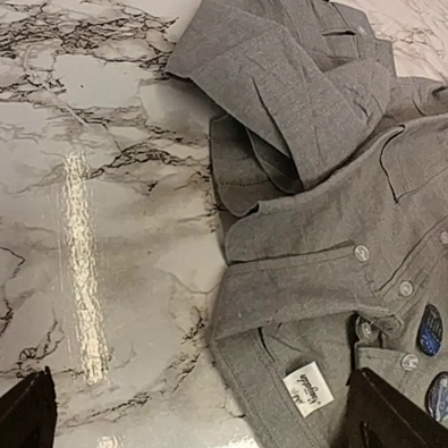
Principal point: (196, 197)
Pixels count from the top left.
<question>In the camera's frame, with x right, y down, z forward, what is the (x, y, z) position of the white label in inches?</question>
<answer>[2.7, 4.6, 8.1]</answer>
